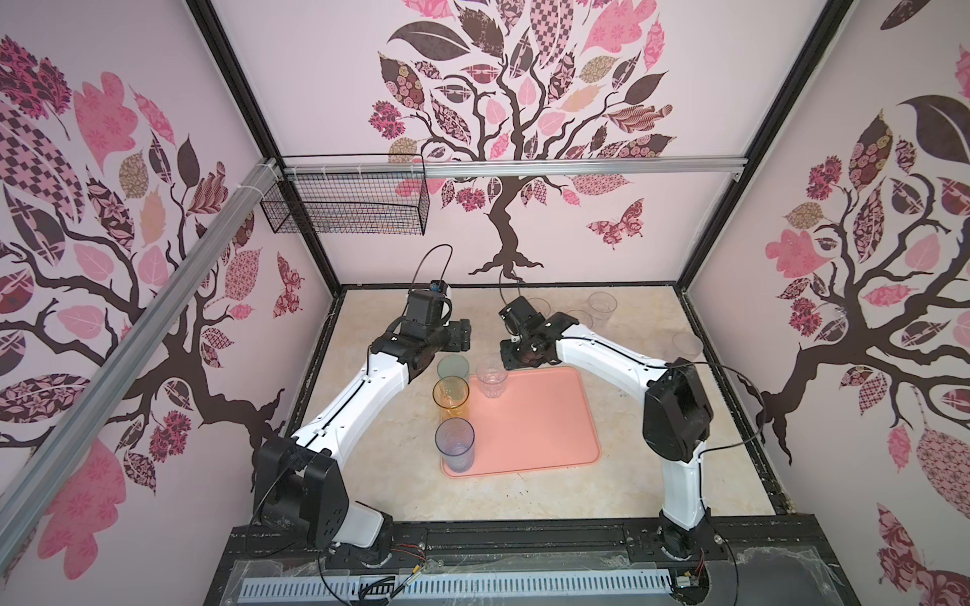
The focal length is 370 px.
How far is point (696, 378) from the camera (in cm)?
52.9
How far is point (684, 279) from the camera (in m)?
1.238
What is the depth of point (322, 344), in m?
1.153
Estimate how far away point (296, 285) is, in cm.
104.8
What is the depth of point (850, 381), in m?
0.704
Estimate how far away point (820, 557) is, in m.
0.744
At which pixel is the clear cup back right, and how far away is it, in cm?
(599, 307), 112.7 cm
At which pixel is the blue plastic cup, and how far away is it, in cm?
(455, 436), 80.3 cm
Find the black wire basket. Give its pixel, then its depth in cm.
(311, 195), 96.1 cm
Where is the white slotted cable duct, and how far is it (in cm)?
(345, 585), 71.7 cm
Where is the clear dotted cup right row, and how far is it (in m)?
(688, 344), 1.007 m
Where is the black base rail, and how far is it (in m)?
(760, 549), 0.752 m
